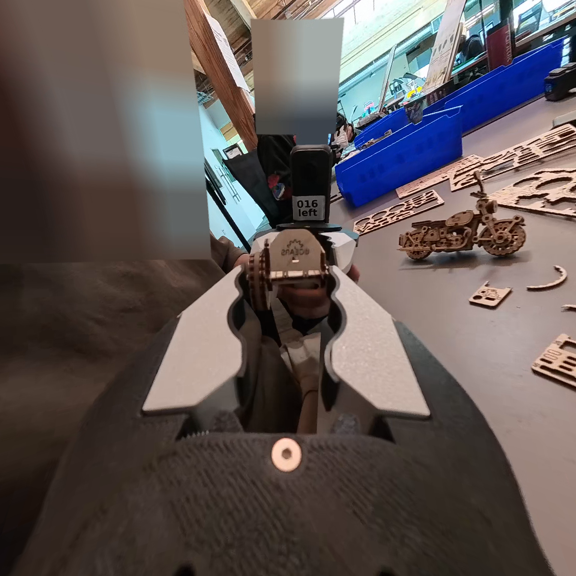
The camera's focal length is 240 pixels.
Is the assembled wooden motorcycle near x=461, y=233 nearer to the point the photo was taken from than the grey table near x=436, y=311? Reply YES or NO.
NO
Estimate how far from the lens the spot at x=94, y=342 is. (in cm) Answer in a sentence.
The z-distance from the camera to the spot at x=94, y=342 is 18.6 cm.
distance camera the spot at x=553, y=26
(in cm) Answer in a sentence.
The spot at x=553, y=26 has a depth from the camera of 178.3 cm.
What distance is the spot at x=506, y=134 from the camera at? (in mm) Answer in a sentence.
Looking through the camera, the spot at x=506, y=134 is about 548 mm away.
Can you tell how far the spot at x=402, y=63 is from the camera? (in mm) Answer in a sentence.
Seen from the camera, the spot at x=402, y=63 lies at a depth of 4922 mm.
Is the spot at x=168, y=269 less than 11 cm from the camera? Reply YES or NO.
NO
